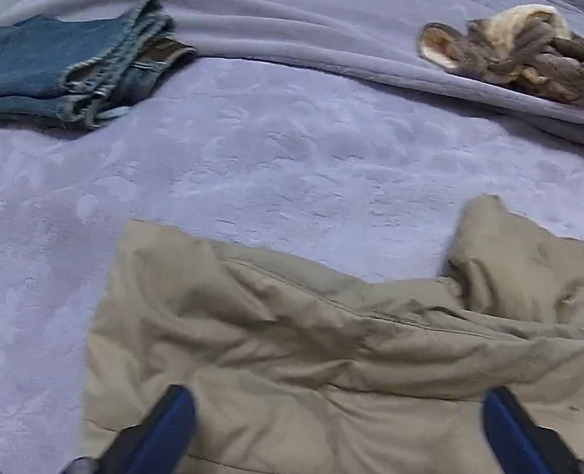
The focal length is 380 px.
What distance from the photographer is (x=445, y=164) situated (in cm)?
34.8

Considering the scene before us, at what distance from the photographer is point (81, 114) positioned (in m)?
0.32

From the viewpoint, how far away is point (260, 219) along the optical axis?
280 mm

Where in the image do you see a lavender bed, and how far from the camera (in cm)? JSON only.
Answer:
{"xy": [273, 157], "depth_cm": 32.3}

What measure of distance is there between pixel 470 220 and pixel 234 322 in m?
0.17

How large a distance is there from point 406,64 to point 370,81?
1.91 inches

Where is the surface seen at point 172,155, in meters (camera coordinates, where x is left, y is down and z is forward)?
(0.102, -0.071, 0.313)

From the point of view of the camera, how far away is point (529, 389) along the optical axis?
15.2 centimetres

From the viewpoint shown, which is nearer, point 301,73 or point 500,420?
point 500,420

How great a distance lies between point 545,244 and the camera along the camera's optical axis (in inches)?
9.52

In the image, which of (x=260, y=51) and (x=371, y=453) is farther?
(x=260, y=51)

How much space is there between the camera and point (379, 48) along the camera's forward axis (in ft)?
1.46

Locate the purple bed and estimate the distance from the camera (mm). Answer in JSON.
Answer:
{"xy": [242, 157], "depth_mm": 319}

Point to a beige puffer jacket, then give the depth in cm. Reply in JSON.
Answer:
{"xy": [397, 368], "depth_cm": 16.0}

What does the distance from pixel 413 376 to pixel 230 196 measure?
0.19 m

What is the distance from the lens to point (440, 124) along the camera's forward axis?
15.51 inches

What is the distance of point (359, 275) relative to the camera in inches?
10.30

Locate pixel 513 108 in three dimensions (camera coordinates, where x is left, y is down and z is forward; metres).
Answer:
(-0.274, -0.173, 0.412)

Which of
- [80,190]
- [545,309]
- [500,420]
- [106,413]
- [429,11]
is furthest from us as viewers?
[429,11]

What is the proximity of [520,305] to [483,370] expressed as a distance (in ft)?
0.23
